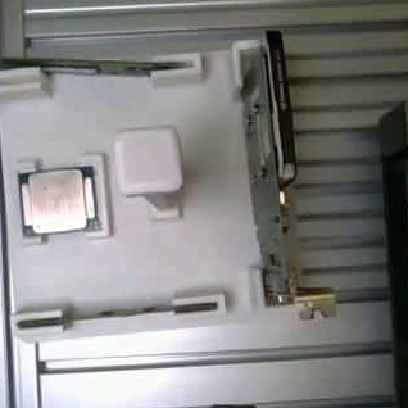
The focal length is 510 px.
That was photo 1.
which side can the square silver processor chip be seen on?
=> left
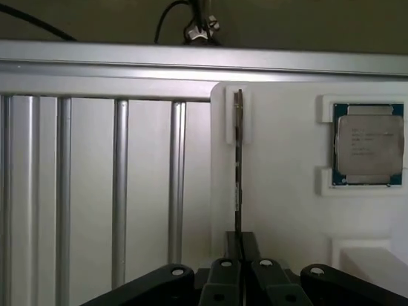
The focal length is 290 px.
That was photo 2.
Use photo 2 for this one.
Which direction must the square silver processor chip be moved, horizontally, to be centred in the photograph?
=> left
